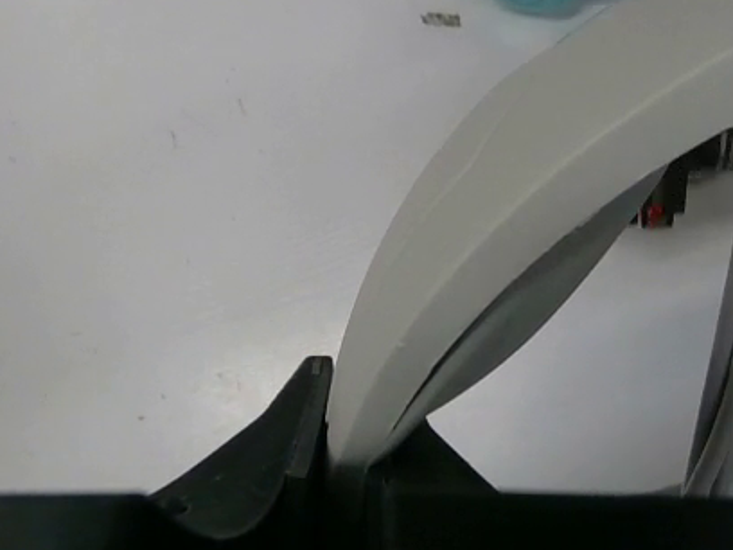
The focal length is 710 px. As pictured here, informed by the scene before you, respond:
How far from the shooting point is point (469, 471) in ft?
0.279

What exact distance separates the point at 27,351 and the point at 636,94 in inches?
24.46

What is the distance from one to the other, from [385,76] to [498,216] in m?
0.512

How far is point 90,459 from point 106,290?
13.9cm

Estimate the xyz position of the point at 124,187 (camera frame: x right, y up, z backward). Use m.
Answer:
(-0.203, 0.073, -0.599)

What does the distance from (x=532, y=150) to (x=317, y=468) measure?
1.87 inches

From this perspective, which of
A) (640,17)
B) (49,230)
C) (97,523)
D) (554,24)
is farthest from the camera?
(49,230)

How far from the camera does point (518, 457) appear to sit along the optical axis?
503 millimetres

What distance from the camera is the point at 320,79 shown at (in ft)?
1.884

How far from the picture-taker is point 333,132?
56.6cm

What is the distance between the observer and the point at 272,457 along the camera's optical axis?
0.291ft

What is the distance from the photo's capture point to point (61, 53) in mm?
630

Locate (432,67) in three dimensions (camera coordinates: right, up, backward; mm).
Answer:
(51, 162, -556)

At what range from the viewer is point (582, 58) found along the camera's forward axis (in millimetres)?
79

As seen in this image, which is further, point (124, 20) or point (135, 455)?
point (124, 20)

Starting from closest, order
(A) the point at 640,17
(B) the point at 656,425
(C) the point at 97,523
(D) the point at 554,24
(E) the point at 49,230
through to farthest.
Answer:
1. (C) the point at 97,523
2. (A) the point at 640,17
3. (B) the point at 656,425
4. (D) the point at 554,24
5. (E) the point at 49,230

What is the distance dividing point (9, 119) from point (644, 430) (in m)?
0.586

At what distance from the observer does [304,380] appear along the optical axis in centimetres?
12.4

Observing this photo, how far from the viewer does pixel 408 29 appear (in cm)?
56.4

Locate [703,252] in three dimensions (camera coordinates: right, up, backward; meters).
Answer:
(0.239, 0.016, -0.494)

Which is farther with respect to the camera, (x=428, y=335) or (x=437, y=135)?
(x=437, y=135)

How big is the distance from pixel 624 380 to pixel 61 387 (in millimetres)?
447
